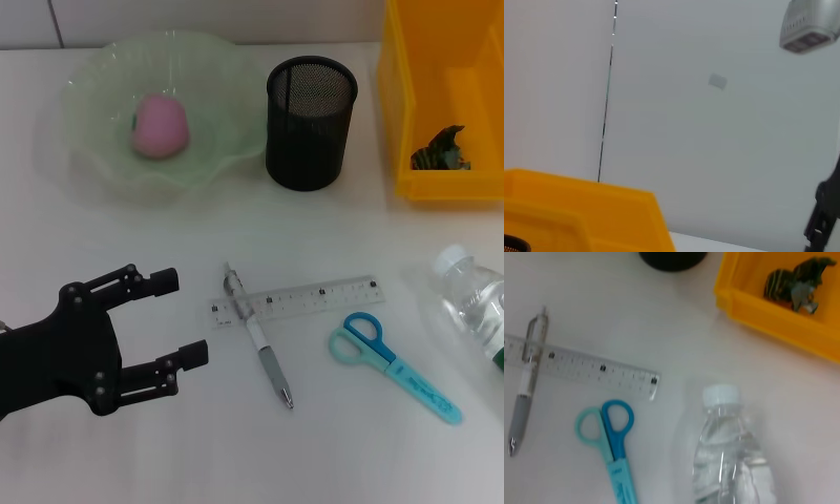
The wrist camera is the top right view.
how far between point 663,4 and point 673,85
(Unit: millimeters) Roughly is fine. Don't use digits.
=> one hundred thirty-seven millimetres
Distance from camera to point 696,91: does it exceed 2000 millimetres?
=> no
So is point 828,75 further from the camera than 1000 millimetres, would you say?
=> no
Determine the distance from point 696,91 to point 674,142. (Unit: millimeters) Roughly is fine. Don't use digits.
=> ninety-four millimetres
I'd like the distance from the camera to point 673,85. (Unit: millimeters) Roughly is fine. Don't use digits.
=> eight hundred eighty-two millimetres
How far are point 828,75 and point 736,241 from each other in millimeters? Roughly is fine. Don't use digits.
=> three hundred eight millimetres
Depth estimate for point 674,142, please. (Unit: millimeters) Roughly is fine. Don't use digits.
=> eight hundred eighty-three millimetres
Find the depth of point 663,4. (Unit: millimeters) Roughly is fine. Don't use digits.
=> eight hundred eighty-four millimetres
